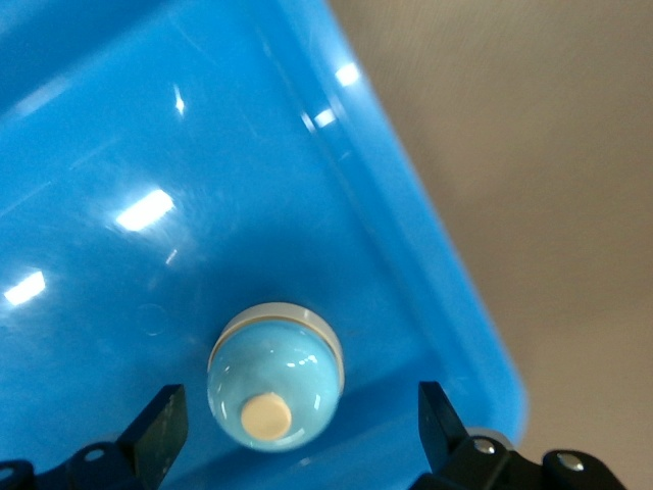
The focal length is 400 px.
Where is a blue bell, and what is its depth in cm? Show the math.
Pixel: (274, 376)
Edge pixels: (275, 302), (275, 451)
Size in pixels = 451 - 302 = 149 px
Physical size ~ 6.3 cm
Depth = focal length * physical size / size in pixels = 400 * 6.3 / 149 = 16.9 cm
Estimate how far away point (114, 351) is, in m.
0.198
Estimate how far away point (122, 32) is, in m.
0.160
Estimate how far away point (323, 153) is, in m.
0.174
